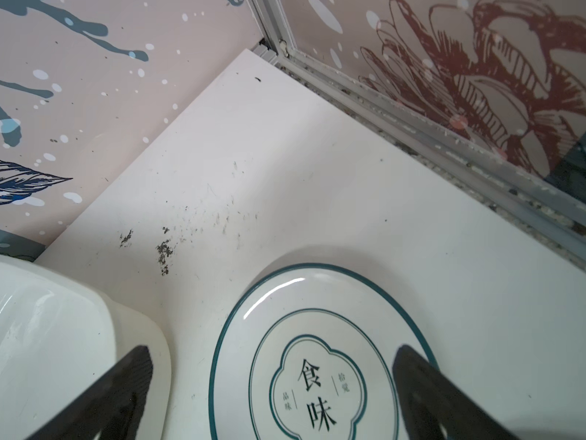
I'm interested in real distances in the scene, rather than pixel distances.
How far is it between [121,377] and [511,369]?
0.726 ft

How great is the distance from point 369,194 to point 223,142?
0.220 meters

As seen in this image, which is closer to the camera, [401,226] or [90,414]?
[90,414]

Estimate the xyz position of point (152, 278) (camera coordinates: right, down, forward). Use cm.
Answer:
(-18.1, 7.0, 30.3)

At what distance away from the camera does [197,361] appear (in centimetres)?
24.1

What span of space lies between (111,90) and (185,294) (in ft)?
1.073

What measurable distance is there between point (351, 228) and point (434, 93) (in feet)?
0.526

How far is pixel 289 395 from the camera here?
208 millimetres

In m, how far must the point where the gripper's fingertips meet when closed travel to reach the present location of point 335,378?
0.134

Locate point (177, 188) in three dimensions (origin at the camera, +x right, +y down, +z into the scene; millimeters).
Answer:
(-171, -43, 351)

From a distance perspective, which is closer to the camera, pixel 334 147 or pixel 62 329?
pixel 334 147

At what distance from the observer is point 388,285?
8.43 inches

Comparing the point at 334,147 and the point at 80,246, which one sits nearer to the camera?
the point at 334,147

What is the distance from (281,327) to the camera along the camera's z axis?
0.751 ft

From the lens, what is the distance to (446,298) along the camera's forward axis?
0.649ft

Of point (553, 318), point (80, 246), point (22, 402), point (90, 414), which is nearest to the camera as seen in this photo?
point (90, 414)

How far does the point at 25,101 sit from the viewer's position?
1.030ft

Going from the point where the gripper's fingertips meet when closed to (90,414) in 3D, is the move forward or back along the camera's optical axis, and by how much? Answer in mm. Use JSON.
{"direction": "back", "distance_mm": 34}

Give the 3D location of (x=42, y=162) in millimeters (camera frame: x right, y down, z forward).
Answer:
(-406, -87, 364)

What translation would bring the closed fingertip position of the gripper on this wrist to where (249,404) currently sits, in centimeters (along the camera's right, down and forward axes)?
(-2.9, 10.0, 11.8)

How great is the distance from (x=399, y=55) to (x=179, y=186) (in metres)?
0.313

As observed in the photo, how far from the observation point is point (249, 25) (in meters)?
0.417

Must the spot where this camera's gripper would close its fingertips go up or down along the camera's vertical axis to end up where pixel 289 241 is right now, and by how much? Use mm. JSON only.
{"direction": "up", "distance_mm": 28}

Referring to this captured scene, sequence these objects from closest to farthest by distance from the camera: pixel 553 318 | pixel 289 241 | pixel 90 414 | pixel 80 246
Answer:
pixel 90 414 → pixel 553 318 → pixel 289 241 → pixel 80 246

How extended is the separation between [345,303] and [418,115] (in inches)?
9.07

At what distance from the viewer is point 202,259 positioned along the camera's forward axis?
28.7 cm

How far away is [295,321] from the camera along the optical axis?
0.746ft
